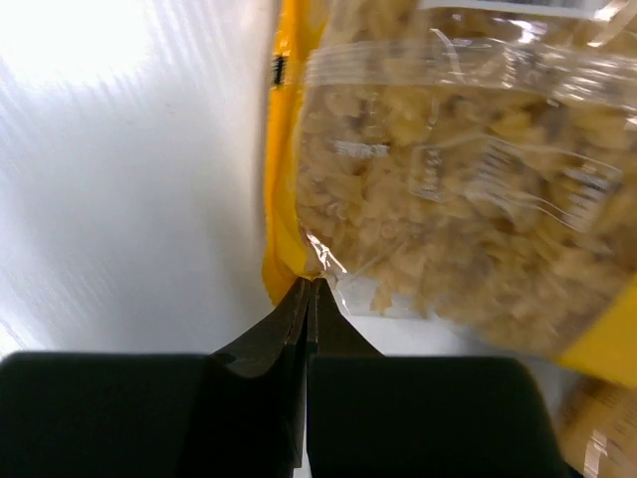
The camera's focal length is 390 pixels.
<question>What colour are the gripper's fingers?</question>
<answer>Black</answer>
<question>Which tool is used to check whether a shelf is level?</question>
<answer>A spirit level</answer>
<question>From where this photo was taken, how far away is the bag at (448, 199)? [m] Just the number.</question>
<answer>0.126</answer>
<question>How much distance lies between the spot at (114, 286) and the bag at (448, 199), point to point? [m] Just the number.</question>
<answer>0.123</answer>
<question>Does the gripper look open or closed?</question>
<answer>Closed, or nearly so</answer>
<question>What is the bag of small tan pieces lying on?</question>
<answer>A white surface</answer>
